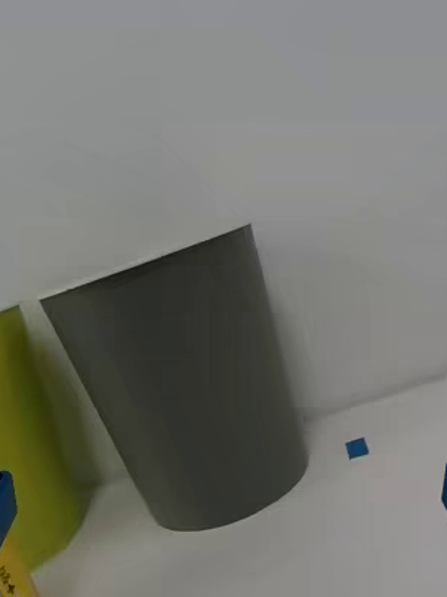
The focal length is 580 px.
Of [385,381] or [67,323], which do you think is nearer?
[67,323]

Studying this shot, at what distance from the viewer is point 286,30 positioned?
1.899 feet

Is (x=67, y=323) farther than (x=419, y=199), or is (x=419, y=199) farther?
(x=419, y=199)

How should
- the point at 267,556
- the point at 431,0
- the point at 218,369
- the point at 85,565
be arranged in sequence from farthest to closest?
the point at 431,0 → the point at 85,565 → the point at 218,369 → the point at 267,556

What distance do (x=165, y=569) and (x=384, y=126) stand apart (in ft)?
1.518

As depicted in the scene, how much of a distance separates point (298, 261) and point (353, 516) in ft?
0.918

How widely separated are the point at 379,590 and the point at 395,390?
32.5 cm

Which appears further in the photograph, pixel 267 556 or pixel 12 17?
pixel 12 17

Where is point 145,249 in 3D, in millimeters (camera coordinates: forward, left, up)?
(625, 83, 52)

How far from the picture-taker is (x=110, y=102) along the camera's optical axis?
1.960 ft

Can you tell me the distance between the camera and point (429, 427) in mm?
526

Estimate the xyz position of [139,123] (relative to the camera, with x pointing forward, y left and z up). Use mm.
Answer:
(600, 85, 179)

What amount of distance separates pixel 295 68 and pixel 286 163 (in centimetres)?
9.3

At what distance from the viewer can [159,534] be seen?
0.503 metres

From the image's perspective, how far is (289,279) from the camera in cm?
62.4

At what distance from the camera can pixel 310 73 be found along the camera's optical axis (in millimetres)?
586

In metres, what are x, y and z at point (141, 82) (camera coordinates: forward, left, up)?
(0.593, 0.083, 0.219)

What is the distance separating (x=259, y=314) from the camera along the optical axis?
19.33 inches

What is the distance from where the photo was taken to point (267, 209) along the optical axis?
61.2cm

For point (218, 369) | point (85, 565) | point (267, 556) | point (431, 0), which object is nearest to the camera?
point (267, 556)

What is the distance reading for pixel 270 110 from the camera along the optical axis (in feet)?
1.946

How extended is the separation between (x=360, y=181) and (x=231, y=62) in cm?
17.7

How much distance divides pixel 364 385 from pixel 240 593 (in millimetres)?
314
